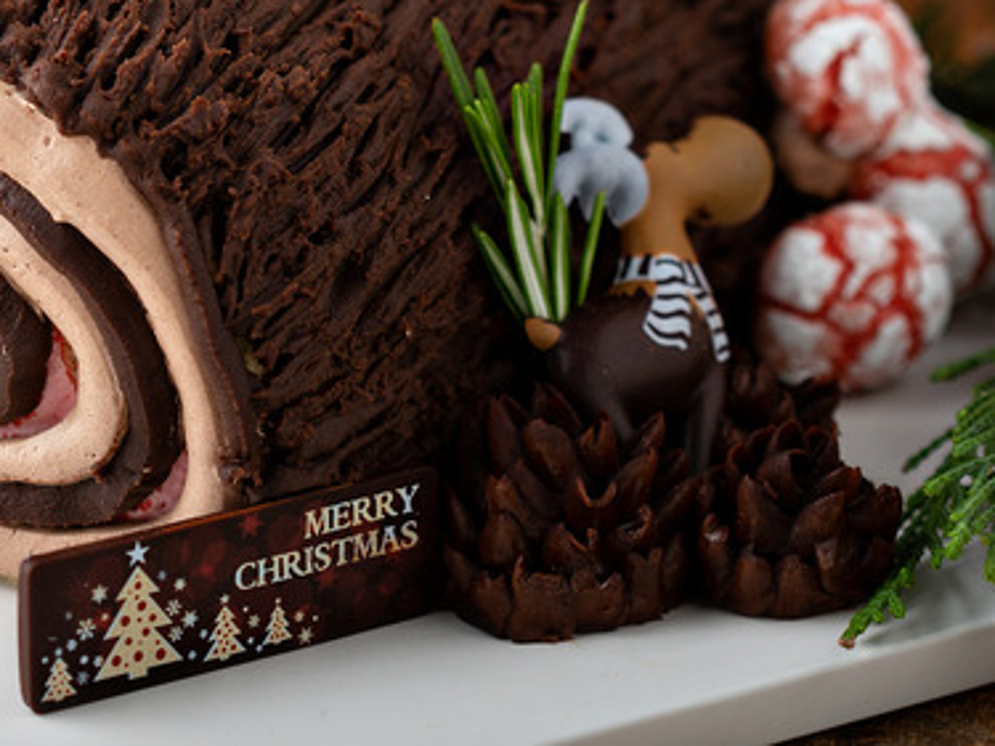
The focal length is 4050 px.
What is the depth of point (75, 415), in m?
0.519
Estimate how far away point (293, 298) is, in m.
0.511
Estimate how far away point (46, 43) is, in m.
0.505
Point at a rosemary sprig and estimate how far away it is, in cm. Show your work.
Pixel: (526, 181)
Edge pixels: (441, 22), (550, 319)
Apparent span = sqrt((550 - 441)**2 + (319 - 22)**2) = 316 px
True span ~ 4.1 cm
Depth = focal length * true span / apparent span = 4050 * 4.1 / 316 = 52.5 cm
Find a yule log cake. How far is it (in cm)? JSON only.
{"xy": [155, 88], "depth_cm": 50.5}
